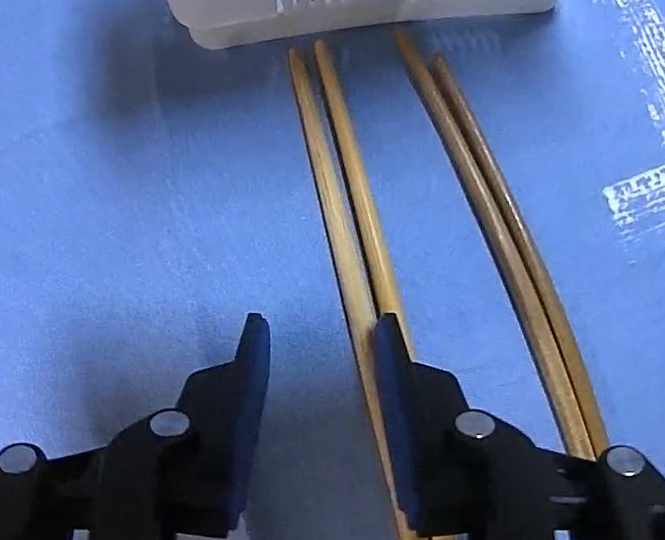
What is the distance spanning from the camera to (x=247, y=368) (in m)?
0.105

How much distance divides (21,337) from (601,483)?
153mm

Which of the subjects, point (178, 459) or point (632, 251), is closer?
point (178, 459)

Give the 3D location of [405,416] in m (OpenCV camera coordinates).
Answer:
(0.013, 0.026, 0.086)

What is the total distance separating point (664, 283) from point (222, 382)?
0.482 feet

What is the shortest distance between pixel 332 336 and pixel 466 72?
0.306ft

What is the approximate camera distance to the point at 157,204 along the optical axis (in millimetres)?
139

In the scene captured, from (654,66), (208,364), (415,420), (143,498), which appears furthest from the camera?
(654,66)

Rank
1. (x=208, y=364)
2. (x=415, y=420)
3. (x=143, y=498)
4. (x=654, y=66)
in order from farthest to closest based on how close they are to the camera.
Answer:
(x=654, y=66)
(x=208, y=364)
(x=415, y=420)
(x=143, y=498)

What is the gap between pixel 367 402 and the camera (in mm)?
137

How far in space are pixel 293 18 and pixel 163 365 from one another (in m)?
0.107

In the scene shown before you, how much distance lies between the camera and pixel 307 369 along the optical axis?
0.137m

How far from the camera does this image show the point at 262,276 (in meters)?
0.139

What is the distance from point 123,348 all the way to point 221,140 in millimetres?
68

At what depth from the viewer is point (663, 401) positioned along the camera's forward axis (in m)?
0.143

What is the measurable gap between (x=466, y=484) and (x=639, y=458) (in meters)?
0.030

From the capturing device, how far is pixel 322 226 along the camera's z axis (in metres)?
0.141

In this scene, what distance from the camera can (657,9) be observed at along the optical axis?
0.160 meters

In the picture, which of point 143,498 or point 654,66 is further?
point 654,66

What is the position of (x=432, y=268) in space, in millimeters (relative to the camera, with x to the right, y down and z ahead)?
(29, 0, 142)

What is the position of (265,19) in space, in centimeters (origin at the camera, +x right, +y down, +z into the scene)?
(-1.9, -7.1, 12.9)

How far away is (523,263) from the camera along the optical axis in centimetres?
14.4

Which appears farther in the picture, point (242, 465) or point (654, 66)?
point (654, 66)
